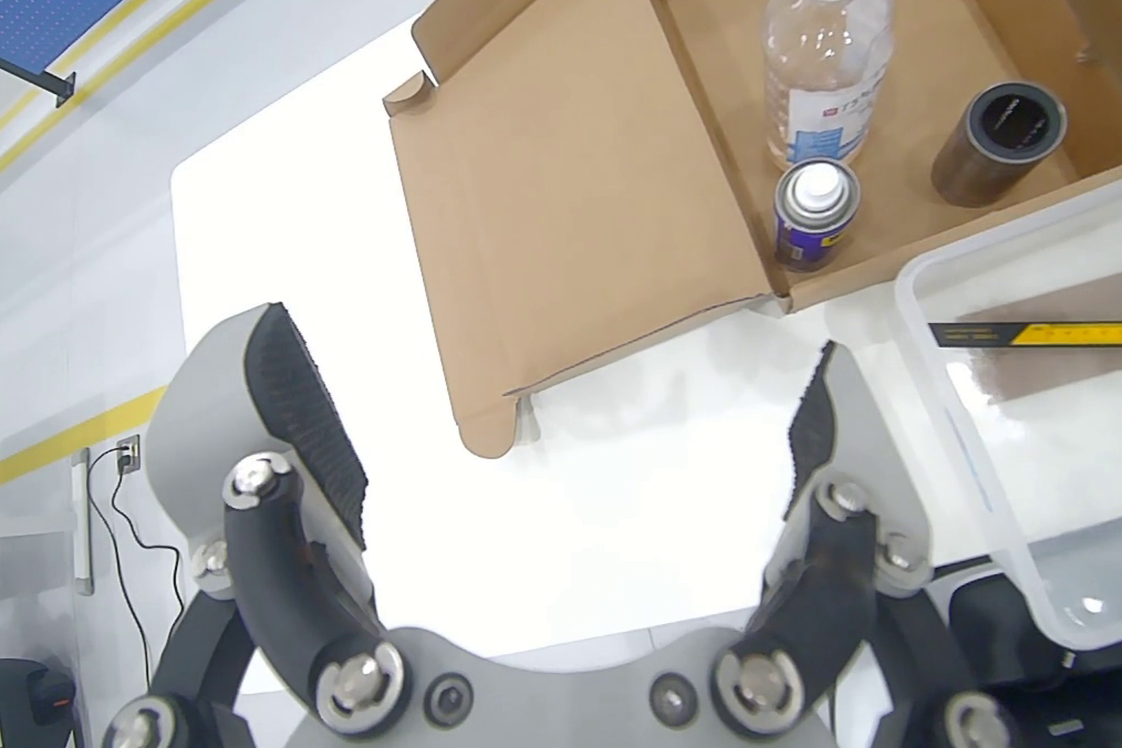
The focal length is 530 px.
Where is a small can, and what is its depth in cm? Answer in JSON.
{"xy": [817, 198], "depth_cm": 27.9}
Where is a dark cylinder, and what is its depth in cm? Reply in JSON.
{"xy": [1013, 125], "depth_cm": 29.6}
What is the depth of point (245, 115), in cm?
178.5
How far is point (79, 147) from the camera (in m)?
2.138
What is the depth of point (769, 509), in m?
0.363
